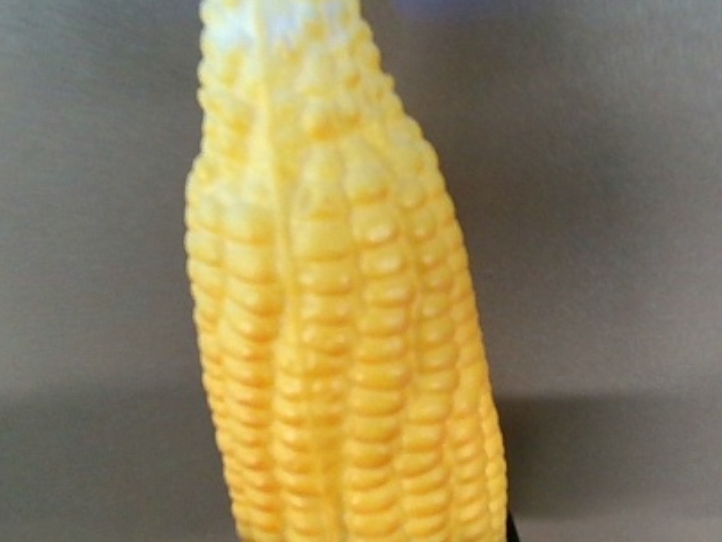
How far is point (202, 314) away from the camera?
9.9 centimetres

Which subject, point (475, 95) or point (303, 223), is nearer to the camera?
point (303, 223)

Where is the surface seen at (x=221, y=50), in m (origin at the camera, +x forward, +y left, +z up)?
(0.089, 0.017, 0.027)

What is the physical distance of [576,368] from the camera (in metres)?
0.143

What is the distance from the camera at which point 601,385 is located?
0.144m

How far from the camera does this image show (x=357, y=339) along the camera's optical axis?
92mm

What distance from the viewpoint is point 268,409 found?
0.097 metres

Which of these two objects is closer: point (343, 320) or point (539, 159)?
point (343, 320)

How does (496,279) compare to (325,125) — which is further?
(496,279)

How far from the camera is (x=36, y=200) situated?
0.483 feet

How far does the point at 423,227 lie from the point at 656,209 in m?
0.058

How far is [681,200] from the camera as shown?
0.408ft

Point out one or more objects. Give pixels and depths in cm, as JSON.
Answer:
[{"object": "corn", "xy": [343, 398], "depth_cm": 9.5}]

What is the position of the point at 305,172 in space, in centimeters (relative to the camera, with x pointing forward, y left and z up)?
(8.7, 0.7, 1.2)

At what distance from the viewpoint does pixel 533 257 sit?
134 mm

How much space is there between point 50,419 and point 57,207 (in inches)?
2.19

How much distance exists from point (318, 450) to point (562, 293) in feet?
0.210

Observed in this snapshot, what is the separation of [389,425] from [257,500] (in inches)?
0.95
